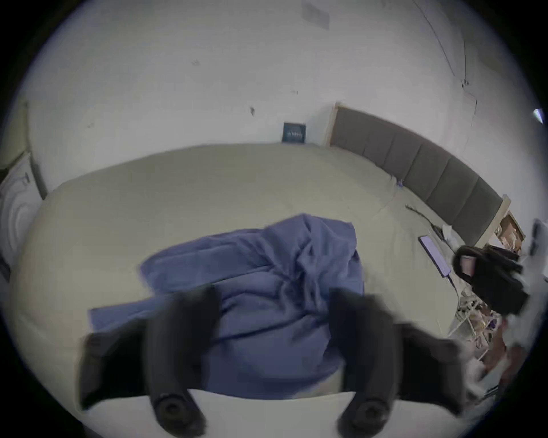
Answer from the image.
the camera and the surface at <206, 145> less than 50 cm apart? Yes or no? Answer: no
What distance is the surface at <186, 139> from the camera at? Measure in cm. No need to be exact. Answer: Estimated at 73 cm.
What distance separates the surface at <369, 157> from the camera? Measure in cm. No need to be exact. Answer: The depth is 77 cm.
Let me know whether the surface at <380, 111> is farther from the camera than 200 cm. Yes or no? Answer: no
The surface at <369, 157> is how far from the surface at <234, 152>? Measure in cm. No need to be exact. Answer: 72 cm
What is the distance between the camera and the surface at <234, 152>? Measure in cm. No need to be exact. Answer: The camera is 69 cm from the surface at <234, 152>.
